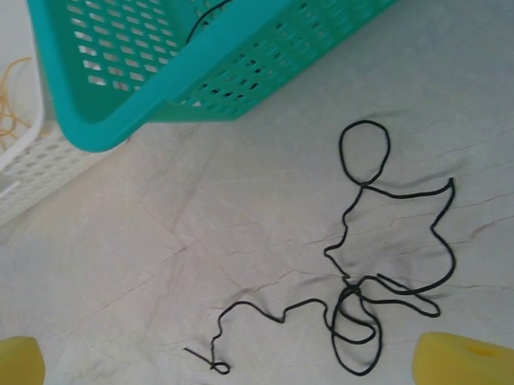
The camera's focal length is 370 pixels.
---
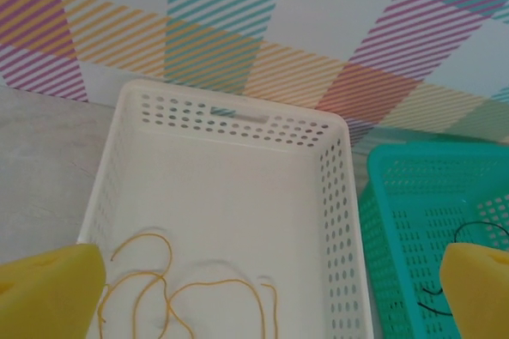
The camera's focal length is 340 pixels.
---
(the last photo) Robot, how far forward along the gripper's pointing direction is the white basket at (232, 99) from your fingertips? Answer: 0.283 meters
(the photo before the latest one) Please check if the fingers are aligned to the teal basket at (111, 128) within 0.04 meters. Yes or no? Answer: no
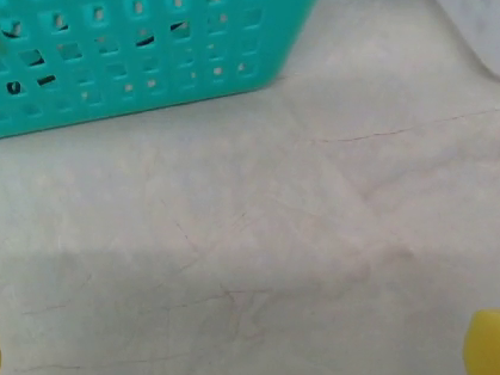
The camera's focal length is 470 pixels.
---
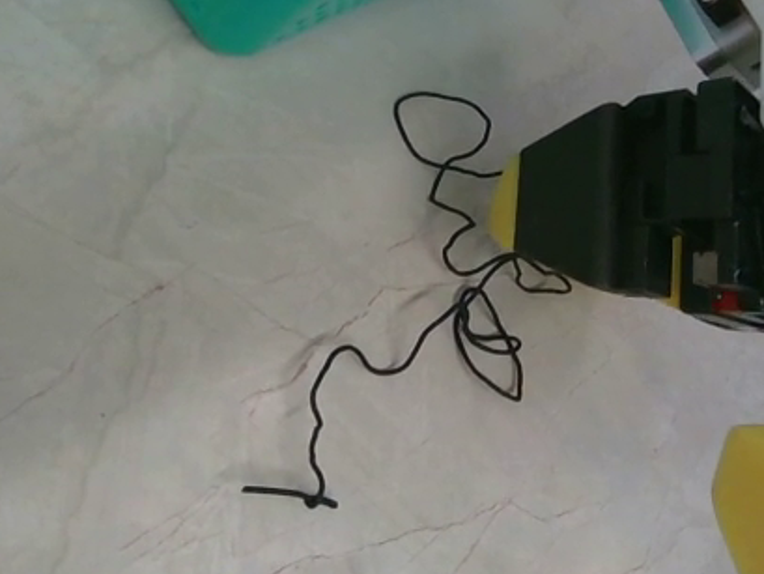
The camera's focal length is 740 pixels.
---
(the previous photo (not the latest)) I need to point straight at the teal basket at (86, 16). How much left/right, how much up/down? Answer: left: 0.037 meters, up: 0.053 meters
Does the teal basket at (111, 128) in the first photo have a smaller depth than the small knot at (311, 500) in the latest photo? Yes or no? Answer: yes
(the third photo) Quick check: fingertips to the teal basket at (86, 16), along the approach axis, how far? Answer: 0.057 meters
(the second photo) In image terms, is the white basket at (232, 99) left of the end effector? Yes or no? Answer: yes
